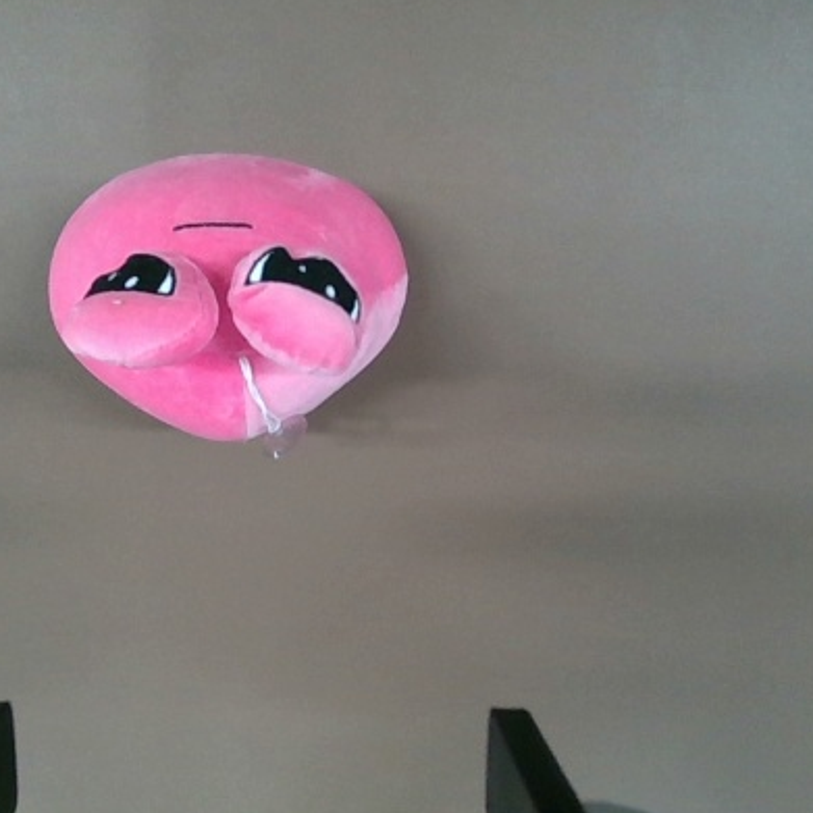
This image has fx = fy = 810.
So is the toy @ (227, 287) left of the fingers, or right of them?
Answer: left
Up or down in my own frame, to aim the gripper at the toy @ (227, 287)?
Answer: up
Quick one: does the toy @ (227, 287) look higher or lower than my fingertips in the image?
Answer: higher
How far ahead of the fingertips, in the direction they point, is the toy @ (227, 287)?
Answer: 0.195 m
